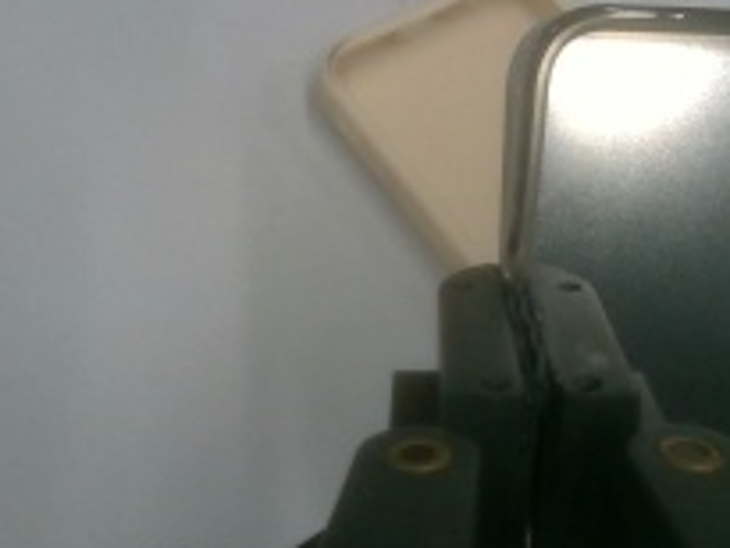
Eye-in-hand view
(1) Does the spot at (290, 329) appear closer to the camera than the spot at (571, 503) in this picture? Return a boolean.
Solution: False
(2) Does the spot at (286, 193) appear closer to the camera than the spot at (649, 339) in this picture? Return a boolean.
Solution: False
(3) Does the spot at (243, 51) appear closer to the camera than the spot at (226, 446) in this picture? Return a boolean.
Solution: False
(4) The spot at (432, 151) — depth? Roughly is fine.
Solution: Looking through the camera, the spot at (432, 151) is about 207 millimetres away.
